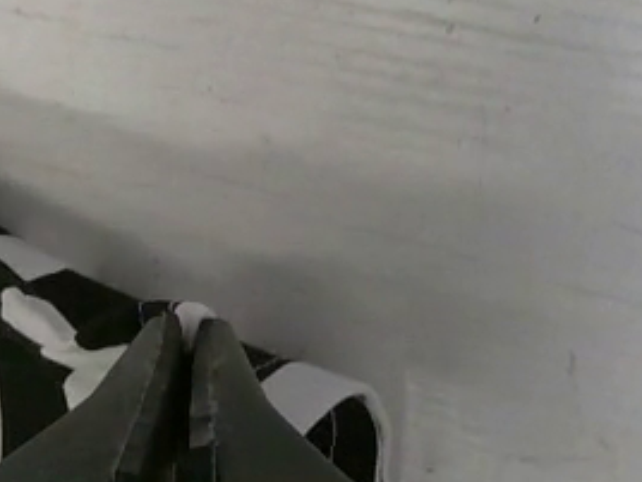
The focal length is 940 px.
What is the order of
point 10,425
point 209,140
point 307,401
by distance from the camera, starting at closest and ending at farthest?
point 307,401 → point 209,140 → point 10,425

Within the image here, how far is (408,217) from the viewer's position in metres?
0.193

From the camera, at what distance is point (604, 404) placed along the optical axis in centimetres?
19.1

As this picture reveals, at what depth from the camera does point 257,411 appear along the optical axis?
10.3 centimetres

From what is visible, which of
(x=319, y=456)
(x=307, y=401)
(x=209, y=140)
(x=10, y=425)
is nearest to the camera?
(x=319, y=456)

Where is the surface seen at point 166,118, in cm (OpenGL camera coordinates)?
(-3.4, 2.6, -20.1)

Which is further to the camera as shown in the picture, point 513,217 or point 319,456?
point 513,217

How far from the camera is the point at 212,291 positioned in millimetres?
205

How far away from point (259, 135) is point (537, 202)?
58 mm

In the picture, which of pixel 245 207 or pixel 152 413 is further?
pixel 245 207

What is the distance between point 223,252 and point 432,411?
5.5 cm

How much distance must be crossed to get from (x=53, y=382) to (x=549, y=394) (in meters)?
0.111

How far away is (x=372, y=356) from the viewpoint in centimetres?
20.0

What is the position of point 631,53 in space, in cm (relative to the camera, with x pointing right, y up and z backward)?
(5.7, 3.5, -17.9)

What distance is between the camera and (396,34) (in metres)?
0.188

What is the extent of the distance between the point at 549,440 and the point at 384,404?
34mm

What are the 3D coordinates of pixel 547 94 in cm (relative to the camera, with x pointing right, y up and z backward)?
(4.3, 2.8, -18.3)

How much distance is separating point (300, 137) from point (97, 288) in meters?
0.055

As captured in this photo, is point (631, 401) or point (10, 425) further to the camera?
point (10, 425)

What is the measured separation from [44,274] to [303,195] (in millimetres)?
58

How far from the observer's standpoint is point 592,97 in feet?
0.596

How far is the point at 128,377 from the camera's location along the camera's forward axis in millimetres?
114

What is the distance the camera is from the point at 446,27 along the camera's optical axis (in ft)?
0.608
